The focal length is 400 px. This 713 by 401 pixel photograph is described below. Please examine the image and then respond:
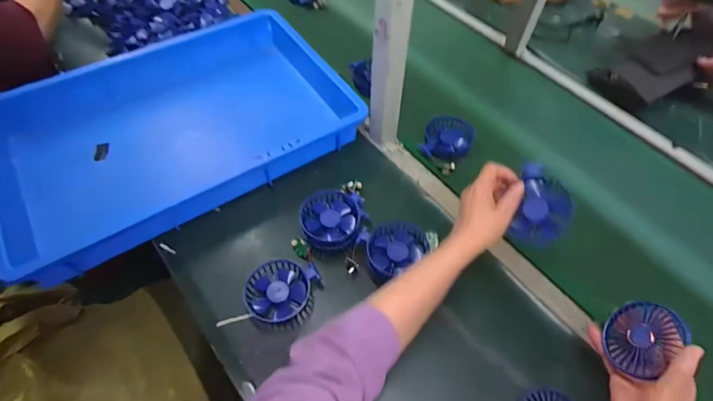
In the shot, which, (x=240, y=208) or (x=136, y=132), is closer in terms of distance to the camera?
(x=240, y=208)

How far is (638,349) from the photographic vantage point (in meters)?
0.45

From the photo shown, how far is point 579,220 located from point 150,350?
91.3 centimetres

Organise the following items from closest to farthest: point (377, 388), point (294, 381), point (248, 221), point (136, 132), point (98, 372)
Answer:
point (294, 381)
point (377, 388)
point (248, 221)
point (136, 132)
point (98, 372)

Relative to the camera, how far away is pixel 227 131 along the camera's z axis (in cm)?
89.5

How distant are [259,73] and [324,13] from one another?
275mm

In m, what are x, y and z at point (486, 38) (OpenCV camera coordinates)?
(0.320, -0.396, 0.965)

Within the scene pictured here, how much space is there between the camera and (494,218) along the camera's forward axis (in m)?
0.51

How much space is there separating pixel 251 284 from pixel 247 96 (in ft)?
1.56

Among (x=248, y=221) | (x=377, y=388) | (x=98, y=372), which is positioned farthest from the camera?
(x=98, y=372)

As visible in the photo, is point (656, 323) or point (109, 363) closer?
point (656, 323)

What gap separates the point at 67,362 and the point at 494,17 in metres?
1.28

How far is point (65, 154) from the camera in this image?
0.73 m

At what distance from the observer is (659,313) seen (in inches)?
18.00

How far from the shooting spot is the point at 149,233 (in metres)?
0.62

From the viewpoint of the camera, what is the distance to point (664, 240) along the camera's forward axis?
29.03 inches

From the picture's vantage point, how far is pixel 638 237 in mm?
759

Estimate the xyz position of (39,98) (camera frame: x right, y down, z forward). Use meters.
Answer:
(-0.540, -0.175, 0.700)

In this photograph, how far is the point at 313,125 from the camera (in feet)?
3.09

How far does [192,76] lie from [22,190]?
0.35m

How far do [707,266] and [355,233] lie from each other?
643 millimetres

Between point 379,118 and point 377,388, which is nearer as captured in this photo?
point 377,388

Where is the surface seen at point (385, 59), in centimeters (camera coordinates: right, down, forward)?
(4.4, -21.6, 60.7)
